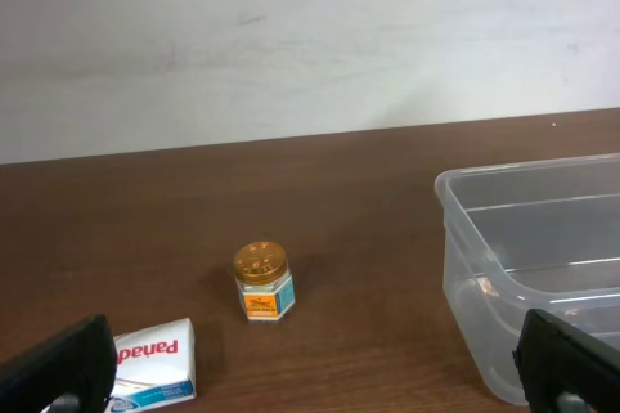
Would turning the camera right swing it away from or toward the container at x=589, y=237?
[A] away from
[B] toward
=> B
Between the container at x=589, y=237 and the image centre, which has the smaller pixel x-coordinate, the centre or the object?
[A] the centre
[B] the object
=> A
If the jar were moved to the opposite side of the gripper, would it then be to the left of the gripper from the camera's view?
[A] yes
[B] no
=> B
